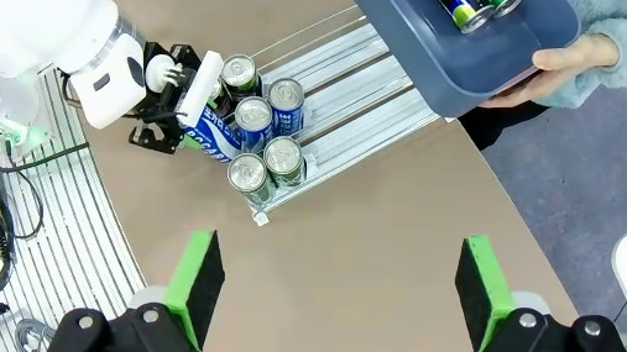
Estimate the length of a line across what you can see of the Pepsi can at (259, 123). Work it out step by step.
Real size ≈ 4.4 cm
Endpoints: (239, 125), (271, 123)
Size in pixels = sqrt((271 - 239)^2 + (125 - 123)^2) = 32 px
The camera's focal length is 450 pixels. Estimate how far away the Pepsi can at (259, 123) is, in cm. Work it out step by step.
Distance = focal length * real size / size in pixels = 450 * 4.4 / 32 = 61.9 cm
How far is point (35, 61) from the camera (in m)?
0.36
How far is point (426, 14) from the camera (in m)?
0.56
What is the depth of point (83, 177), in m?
0.84
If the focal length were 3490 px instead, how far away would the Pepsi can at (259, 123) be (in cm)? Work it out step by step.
Distance = focal length * real size / size in pixels = 3490 * 4.4 / 32 = 479.9 cm
